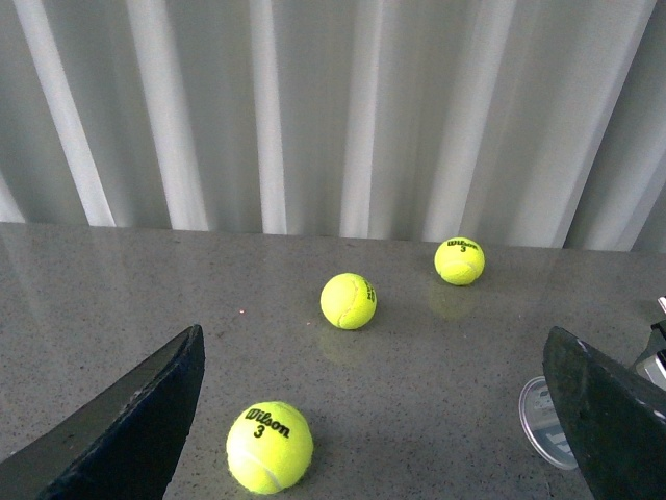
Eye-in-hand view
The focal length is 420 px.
Q1. what move, relative to the hand itself, reaches the ball at column 269, row 447
[cm] Answer in a sentence.
A1. Move 5.6 cm to the left, 20.7 cm down and 11.8 cm forward.

